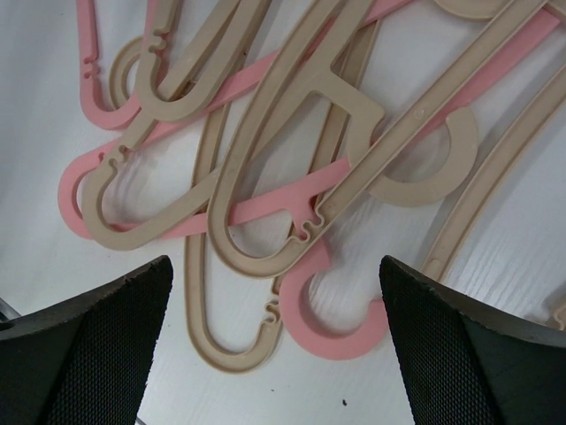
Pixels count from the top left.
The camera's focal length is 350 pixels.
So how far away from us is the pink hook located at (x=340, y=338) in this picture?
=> about 0.244 m
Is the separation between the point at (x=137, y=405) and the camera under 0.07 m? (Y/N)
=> N
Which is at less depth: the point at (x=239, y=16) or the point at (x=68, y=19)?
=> the point at (x=239, y=16)
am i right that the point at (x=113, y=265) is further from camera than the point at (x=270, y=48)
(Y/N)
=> Y
